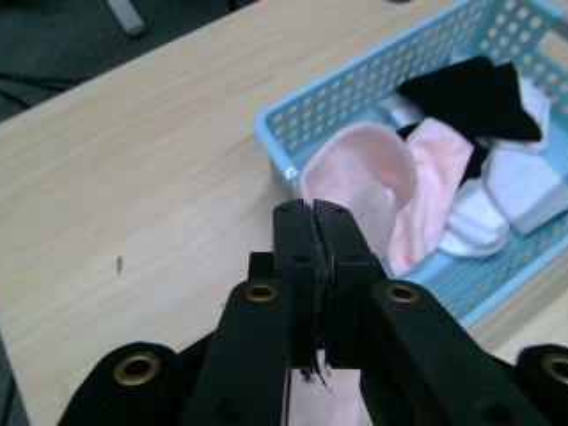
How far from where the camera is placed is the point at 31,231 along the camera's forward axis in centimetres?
35.7

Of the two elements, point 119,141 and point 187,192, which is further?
point 119,141

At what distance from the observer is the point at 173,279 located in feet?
1.109

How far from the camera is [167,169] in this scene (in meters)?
0.383

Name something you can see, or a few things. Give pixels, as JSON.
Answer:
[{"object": "pink sock", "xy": [361, 178]}]

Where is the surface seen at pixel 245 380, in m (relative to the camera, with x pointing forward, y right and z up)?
(0.053, -0.005, -0.023)

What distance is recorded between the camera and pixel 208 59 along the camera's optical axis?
44.0 cm

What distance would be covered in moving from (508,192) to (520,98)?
9.3cm

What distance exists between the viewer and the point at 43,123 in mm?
406

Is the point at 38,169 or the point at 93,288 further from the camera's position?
the point at 38,169

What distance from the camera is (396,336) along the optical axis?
63 mm

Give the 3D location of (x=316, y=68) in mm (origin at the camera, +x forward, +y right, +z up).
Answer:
(433, 37, 162)

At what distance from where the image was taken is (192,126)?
15.87 inches

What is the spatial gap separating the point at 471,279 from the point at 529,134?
147mm

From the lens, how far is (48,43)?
133.8 cm

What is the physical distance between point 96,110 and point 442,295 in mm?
391

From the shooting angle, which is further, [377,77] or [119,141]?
[119,141]

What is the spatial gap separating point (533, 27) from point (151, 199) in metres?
0.398
